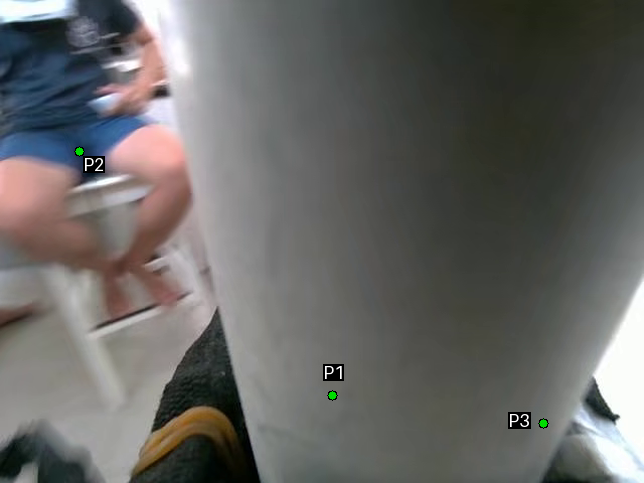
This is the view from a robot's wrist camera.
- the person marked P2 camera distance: 91.3 cm
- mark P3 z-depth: 6.3 cm
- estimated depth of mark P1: 6.1 cm
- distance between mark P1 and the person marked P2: 103.9 cm
